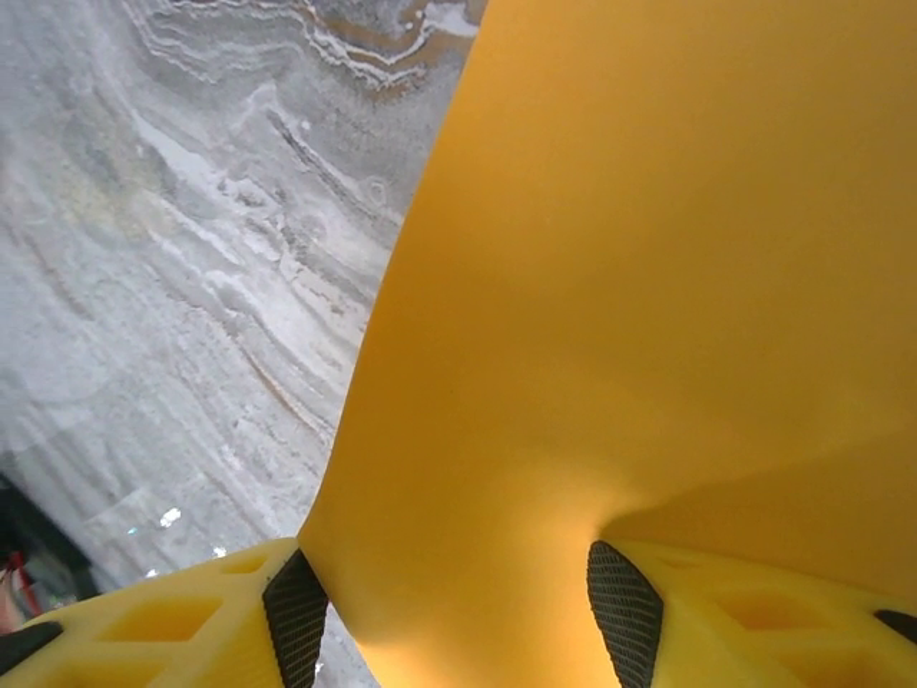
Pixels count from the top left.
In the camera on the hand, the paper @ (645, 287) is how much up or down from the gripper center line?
Looks like 49 millimetres up.
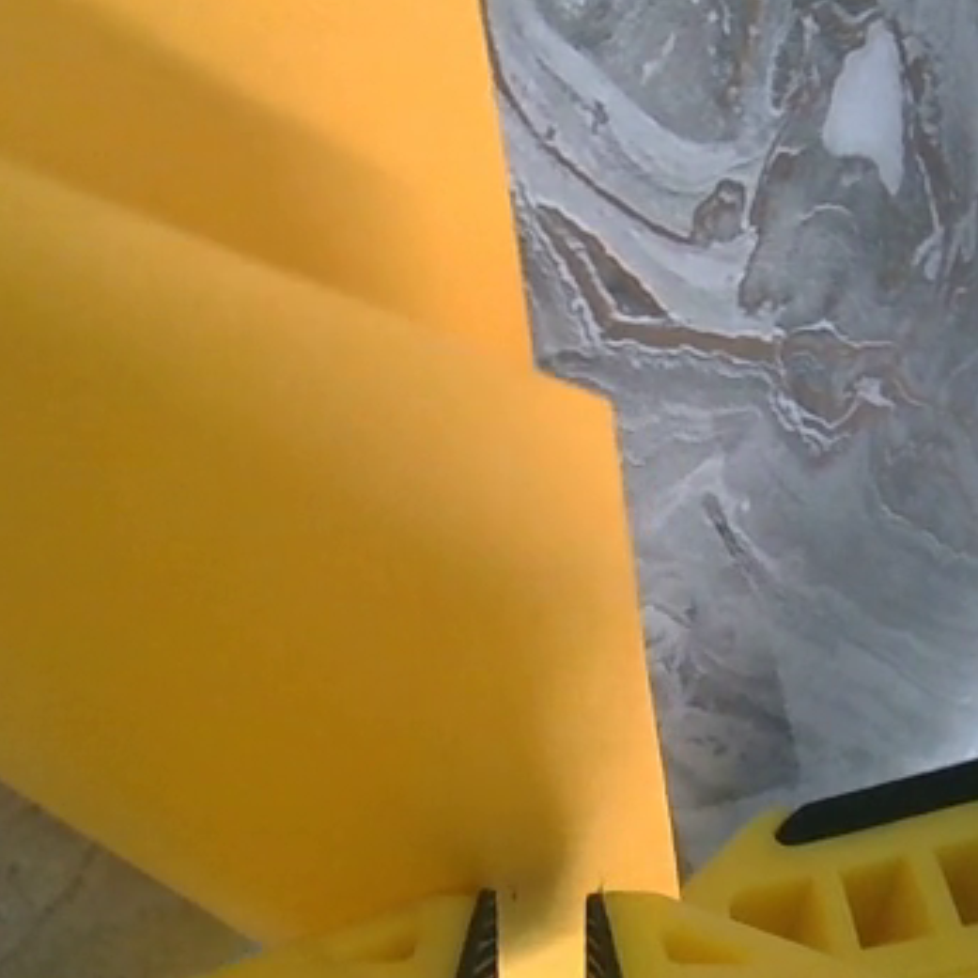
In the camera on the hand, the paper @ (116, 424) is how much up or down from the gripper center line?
Looks like 47 millimetres up.
